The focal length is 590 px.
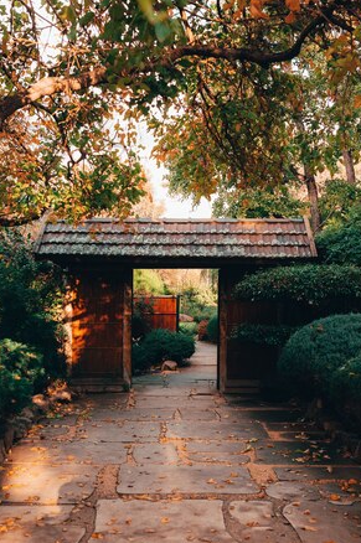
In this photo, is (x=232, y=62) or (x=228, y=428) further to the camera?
(x=228, y=428)

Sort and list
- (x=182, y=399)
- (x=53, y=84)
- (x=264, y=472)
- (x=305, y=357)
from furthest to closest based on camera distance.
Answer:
(x=182, y=399) > (x=305, y=357) > (x=264, y=472) > (x=53, y=84)

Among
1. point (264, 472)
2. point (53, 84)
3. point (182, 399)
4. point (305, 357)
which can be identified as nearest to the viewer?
point (53, 84)

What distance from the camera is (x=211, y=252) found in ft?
38.4

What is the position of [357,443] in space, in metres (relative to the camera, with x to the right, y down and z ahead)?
(2.10, 2.03, 6.87)

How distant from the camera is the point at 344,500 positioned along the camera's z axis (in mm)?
5440

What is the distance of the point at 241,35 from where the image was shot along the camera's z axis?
7.06 m

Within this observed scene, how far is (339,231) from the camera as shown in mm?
12104

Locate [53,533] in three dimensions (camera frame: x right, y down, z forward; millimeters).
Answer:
(-1010, 2094, 4568)

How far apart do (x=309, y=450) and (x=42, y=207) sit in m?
4.41

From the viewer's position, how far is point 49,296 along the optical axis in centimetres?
1160

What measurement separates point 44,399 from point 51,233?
148 inches

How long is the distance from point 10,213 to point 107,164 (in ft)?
4.73

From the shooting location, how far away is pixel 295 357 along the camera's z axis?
29.0ft

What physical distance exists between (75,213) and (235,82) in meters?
2.36

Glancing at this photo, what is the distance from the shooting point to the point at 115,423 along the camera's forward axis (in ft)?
28.9

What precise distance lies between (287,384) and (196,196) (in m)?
4.16

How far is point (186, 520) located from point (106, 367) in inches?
283

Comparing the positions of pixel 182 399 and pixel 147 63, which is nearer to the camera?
pixel 147 63

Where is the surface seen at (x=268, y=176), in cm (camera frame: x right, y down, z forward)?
(104, -112, 704)

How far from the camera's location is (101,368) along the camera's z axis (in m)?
11.9

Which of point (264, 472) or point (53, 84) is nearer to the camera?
point (53, 84)

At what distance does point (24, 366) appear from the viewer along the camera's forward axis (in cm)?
831
